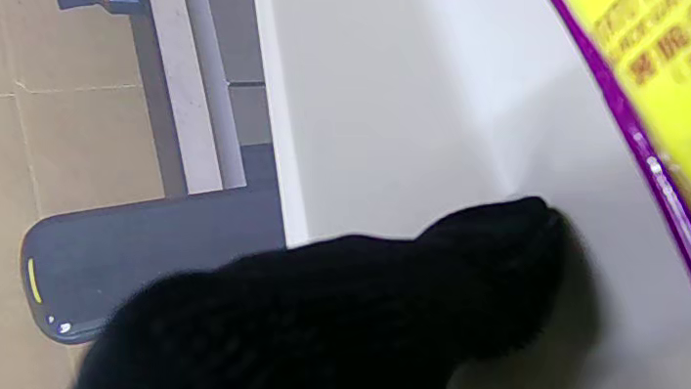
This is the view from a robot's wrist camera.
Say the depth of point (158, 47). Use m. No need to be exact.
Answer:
About 0.41 m
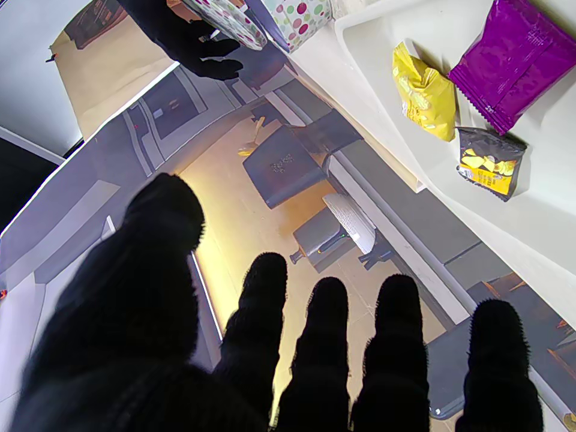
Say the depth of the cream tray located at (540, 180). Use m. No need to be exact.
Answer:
About 0.25 m
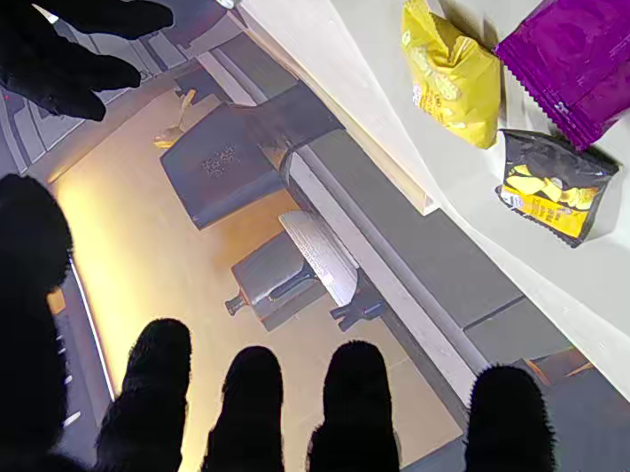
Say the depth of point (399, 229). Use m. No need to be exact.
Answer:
About 0.59 m
